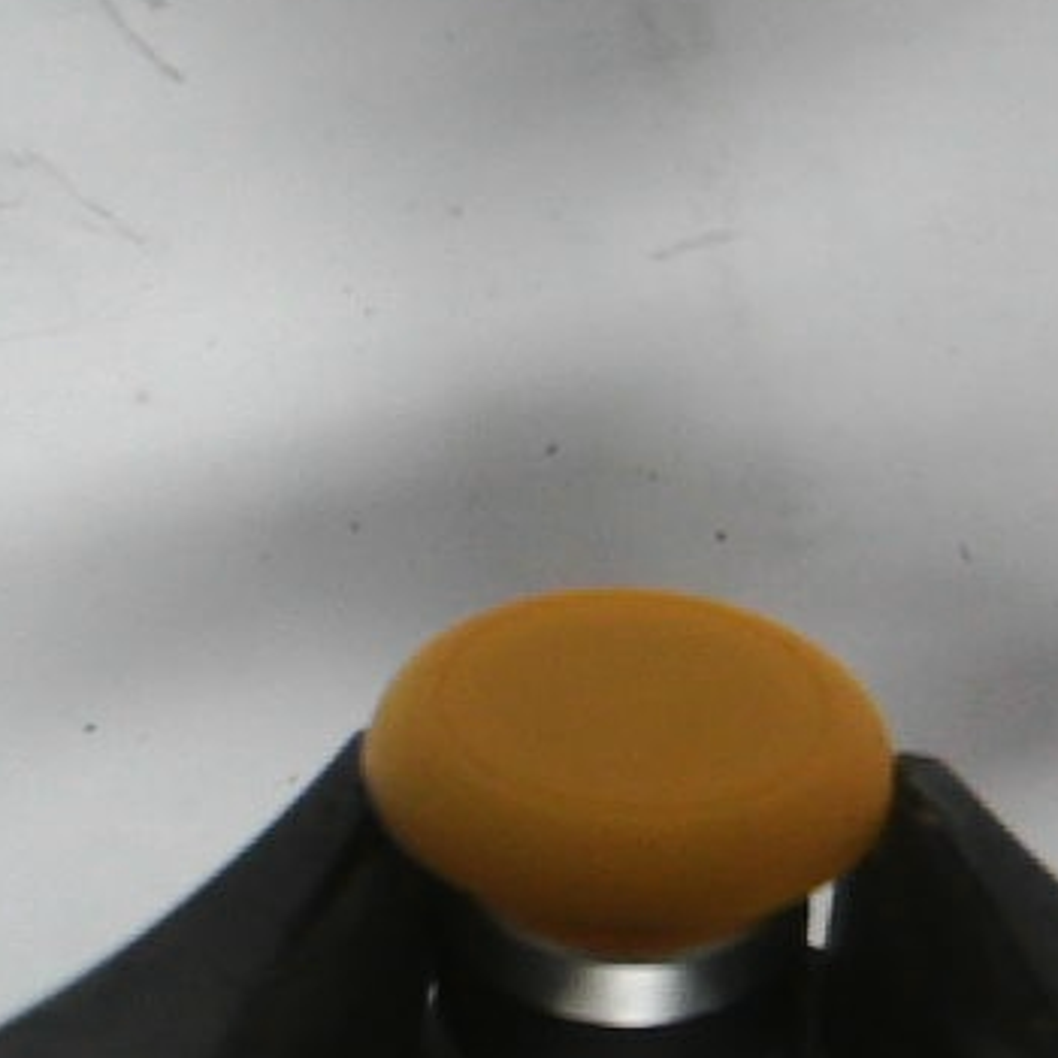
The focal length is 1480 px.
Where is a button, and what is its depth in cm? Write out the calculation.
Position in the image: (639, 766)
Edges: (364, 773), (890, 773)
Size in the image = 890 − 364 = 526 px
Real size ≈ 3.8 cm
Depth = focal length × real size / size in the image = 1480 × 3.8 / 526 = 10.7 cm
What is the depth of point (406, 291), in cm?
17.1
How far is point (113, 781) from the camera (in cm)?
18.5
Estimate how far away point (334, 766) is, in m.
0.113
